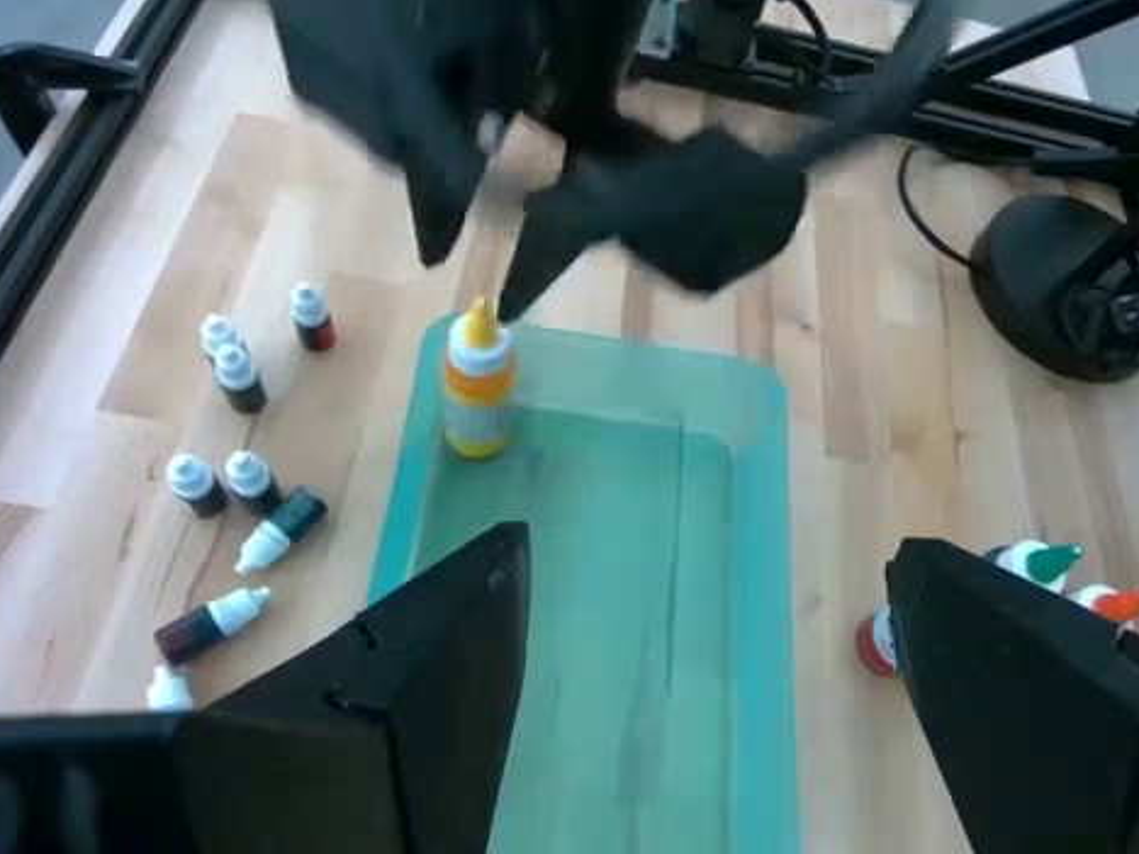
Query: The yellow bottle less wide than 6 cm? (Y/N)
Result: Y
